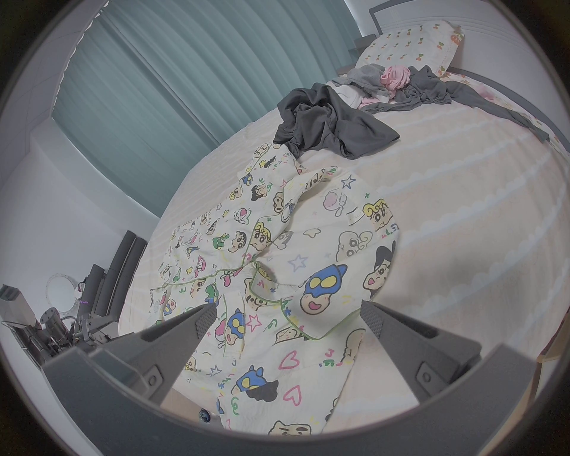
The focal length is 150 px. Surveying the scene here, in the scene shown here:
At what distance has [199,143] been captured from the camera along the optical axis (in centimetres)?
131.5

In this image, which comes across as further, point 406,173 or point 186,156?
point 186,156

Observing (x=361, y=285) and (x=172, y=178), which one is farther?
(x=172, y=178)

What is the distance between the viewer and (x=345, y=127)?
247 mm

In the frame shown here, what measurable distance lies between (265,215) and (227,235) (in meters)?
0.11

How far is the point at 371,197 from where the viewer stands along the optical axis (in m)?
0.18

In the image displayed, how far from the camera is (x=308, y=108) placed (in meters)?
0.29

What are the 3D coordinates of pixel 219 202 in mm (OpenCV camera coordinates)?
(-191, -75, 431)

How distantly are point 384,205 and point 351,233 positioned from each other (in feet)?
0.17

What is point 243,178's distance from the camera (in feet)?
1.26

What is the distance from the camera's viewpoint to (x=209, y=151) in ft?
4.58

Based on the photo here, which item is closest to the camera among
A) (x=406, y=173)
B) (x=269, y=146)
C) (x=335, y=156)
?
(x=406, y=173)

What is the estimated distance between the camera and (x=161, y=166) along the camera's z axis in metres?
1.46

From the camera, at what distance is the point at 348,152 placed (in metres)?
0.26

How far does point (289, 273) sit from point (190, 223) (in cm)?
43.1

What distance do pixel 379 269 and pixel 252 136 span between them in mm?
814

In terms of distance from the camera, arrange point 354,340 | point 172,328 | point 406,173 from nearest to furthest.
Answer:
point 172,328
point 354,340
point 406,173

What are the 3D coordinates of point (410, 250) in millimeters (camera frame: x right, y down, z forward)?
(135, 24, 135)

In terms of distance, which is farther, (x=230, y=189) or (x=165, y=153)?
(x=165, y=153)

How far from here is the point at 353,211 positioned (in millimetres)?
196

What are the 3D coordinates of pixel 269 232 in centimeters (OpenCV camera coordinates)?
(-2.4, 0.8, 23.5)

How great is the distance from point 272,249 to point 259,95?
145.0 cm

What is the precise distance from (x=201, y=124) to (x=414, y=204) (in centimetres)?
170.1
